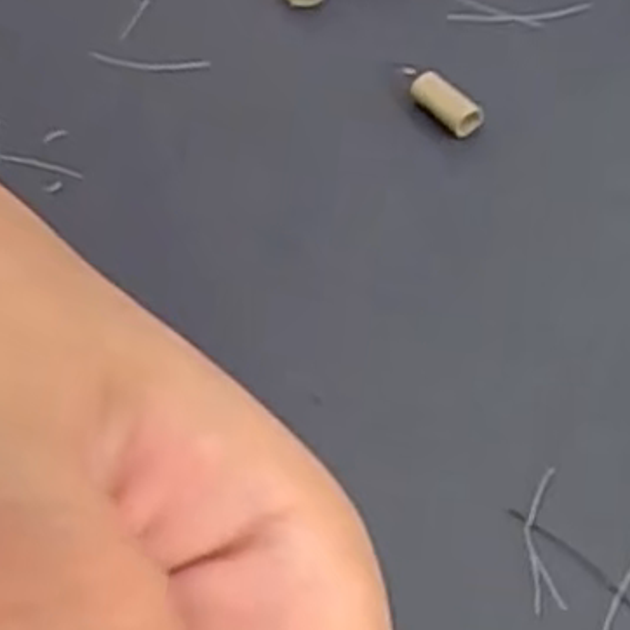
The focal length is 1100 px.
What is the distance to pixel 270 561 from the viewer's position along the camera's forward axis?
104 millimetres

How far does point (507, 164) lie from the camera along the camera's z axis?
12.78 inches

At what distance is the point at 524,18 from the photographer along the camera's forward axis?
35.5cm

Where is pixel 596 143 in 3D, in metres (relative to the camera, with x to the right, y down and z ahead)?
(0.082, -0.051, 0.331)

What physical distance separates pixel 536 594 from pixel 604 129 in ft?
0.510

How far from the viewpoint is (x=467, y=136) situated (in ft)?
1.050

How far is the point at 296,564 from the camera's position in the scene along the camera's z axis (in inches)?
4.10

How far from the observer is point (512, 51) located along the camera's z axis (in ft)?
1.152

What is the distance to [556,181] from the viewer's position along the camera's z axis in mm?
323

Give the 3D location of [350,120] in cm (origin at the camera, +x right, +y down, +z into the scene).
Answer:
(1.0, -5.8, 32.8)

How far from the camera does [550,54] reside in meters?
0.350

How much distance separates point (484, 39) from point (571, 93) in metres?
0.033

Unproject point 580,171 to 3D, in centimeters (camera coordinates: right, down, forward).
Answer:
(7.6, -4.2, 32.3)

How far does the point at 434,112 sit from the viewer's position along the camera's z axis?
0.319 metres
